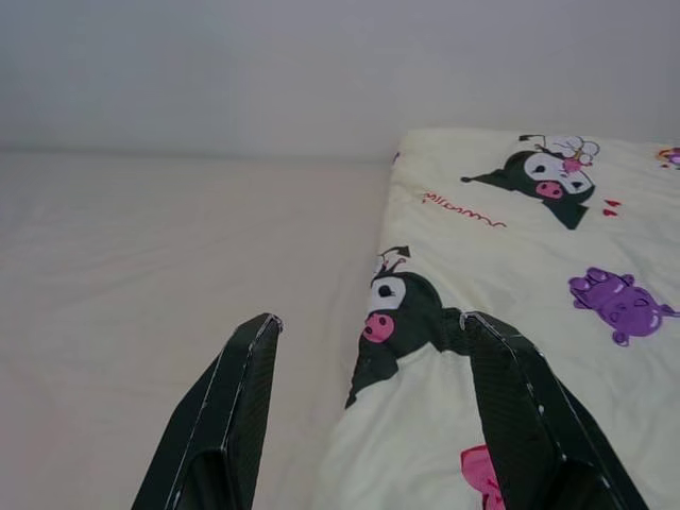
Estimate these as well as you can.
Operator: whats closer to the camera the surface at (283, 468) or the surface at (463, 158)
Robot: The surface at (283, 468)
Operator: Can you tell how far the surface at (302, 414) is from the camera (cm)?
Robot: 49.7 centimeters
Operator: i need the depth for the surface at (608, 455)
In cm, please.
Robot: 6.6 centimeters
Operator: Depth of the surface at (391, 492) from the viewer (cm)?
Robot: 37.3 centimeters
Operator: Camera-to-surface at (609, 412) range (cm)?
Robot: 43.1 centimeters
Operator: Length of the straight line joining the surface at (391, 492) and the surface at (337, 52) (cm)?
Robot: 77.8 centimeters
